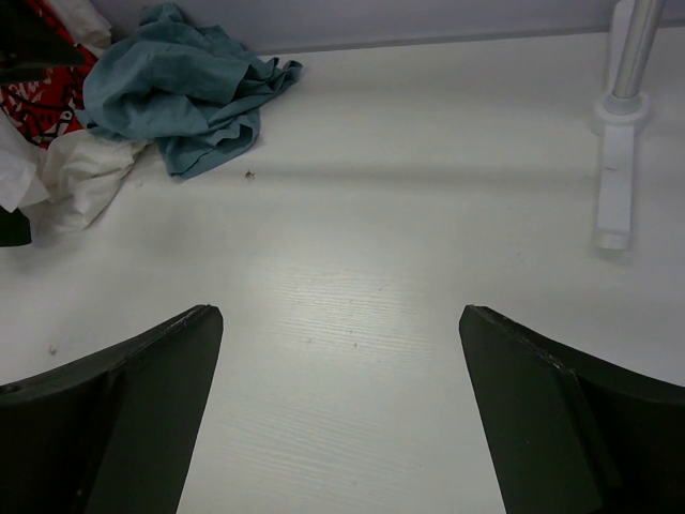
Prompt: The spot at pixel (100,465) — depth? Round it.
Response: Roughly 0.08 m from the viewpoint.

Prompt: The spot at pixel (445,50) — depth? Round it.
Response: Roughly 0.62 m from the viewpoint.

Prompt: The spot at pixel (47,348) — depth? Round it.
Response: Roughly 0.57 m from the viewpoint.

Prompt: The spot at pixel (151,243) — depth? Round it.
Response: Roughly 0.61 m from the viewpoint.

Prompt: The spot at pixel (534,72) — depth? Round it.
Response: Roughly 0.56 m from the viewpoint.

